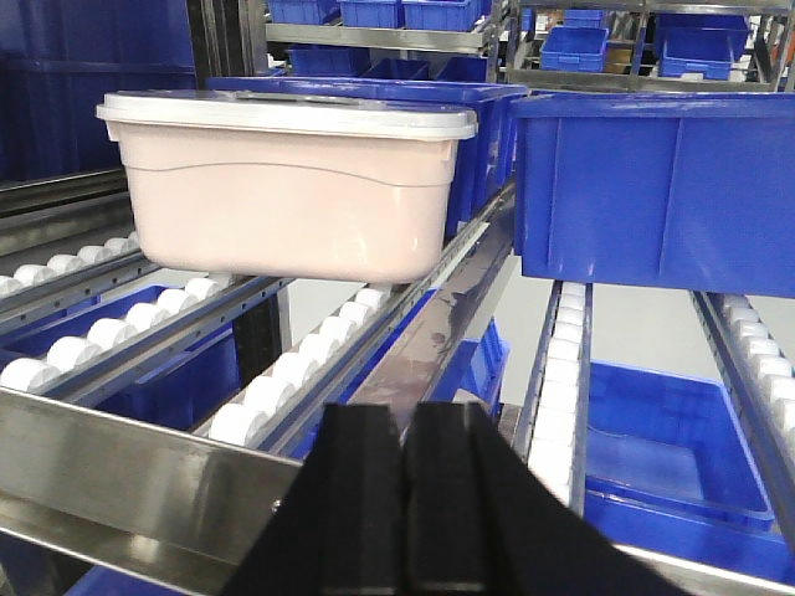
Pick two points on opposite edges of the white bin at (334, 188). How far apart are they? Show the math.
True span ≈ 27.1 cm
Opposite edges: (126, 175), (447, 196)
Apparent span = √((447 − 126)² + (196 − 175)²) = 322 px
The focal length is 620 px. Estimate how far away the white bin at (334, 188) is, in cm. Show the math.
Depth = focal length × true span ÷ apparent span = 620 × 27.1 ÷ 322 = 52.2 cm
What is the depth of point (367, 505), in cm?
8.5
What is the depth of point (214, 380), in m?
1.239
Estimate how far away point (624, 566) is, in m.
0.069
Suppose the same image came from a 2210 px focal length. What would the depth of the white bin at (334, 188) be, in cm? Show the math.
Depth = focal length × true span ÷ apparent span = 2210 × 27.1 ÷ 322 = 186.0 cm
